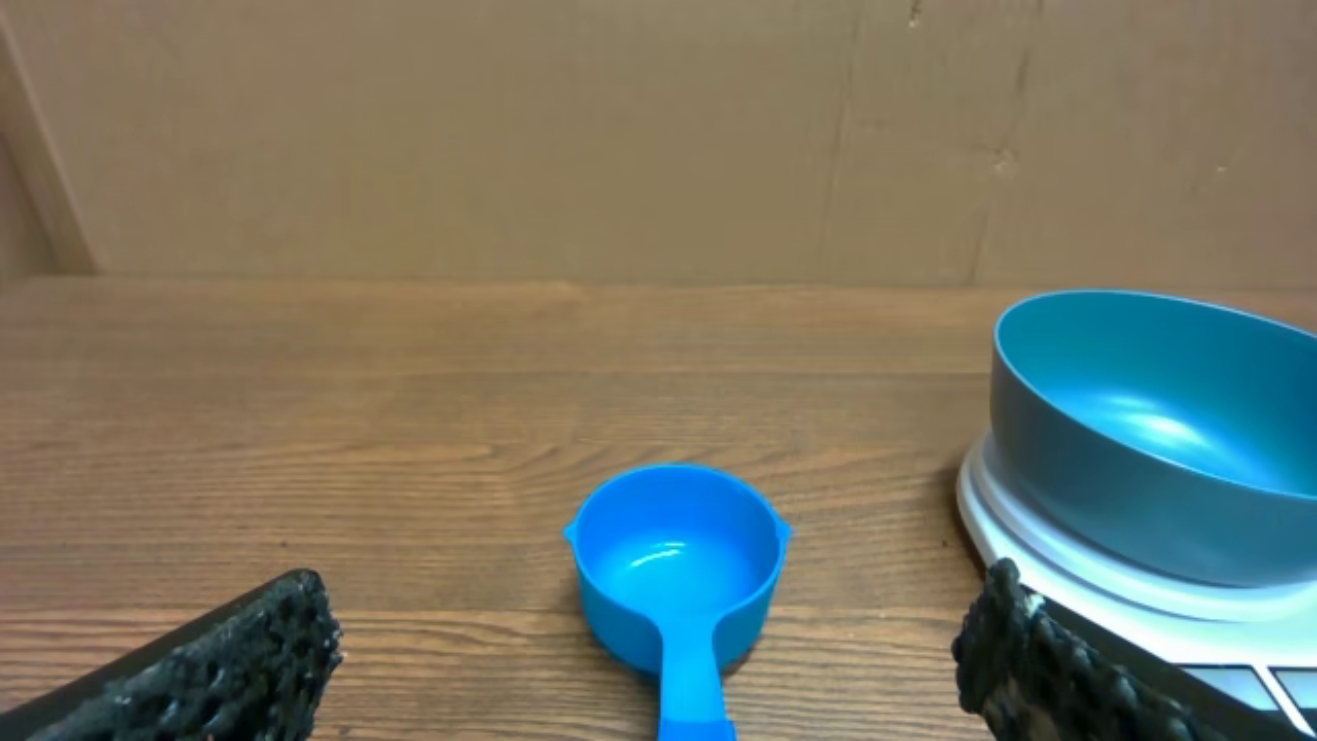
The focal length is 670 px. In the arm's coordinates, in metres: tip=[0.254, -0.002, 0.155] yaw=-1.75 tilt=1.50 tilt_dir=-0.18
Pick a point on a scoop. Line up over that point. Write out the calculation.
Scoop: pixel (675, 581)
Spot straight below the gripper: below the image
Offset right in the image ≈ 0.013 m
Offset up in the image ≈ 0.152 m
Image right, in the arm's axes = (cos(yaw), sin(yaw)) = (cos(-1.75), sin(-1.75)) = (-0.178, -0.984)
Image up, in the arm's axes = (-sin(yaw), cos(yaw)) = (0.984, -0.178)
Move = offset right × image right + offset up × image up = 0.013 × (-0.178, -0.984) + 0.152 × (0.984, -0.178) = (0.147, -0.040) m
Goal = tip + move = (0.254, -0.002) + (0.147, -0.040) = (0.401, -0.042) m
Distance to move = √(0.147² + (-0.040)²) = 0.152 m
Lined up already (within 0.02 m)? 0.152 ≥ 0.02, so no
